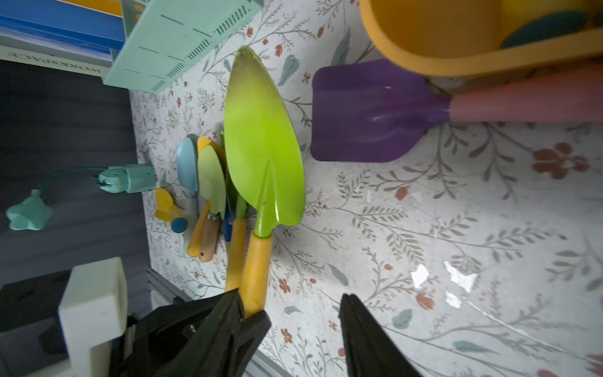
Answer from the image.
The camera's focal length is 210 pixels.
gripper line to the pink handle at pixel x=541, y=100, vertical (wrist cam) (m) ... 0.08 up
fingertip plane to the pink handle at pixel x=541, y=100 (m) ... 0.05
L/R of the yellow handle at pixel x=254, y=283 w.r.t. gripper ... left
left or right from the jaws to the shovel at pixel x=262, y=148 ... left
depth of the shovel at pixel x=262, y=148 (m) ... 0.15
fingers-to-shovel at pixel x=262, y=148 vertical offset, gripper frame (m) ... 0.04 up
the pink handle at pixel x=541, y=100 offset left or right of the fingertips (m) ... 0.12 to the right
